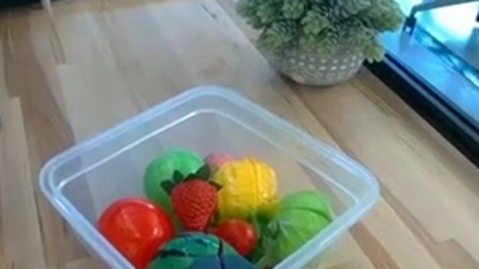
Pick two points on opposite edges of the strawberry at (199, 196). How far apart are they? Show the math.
Real size: about 3.3 cm
Endpoints: (172, 208), (217, 189)
Size in the image = sqrt((217 - 172)^2 + (208 - 189)^2) = 49 px
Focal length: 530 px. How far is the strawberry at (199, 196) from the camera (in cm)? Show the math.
Depth = focal length * real size / size in the image = 530 * 3.3 / 49 = 35.7 cm
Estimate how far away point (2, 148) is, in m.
0.475
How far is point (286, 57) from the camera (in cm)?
50.2
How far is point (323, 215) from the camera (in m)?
0.336
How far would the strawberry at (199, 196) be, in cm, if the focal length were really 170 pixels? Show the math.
Depth = focal length * real size / size in the image = 170 * 3.3 / 49 = 11.4 cm
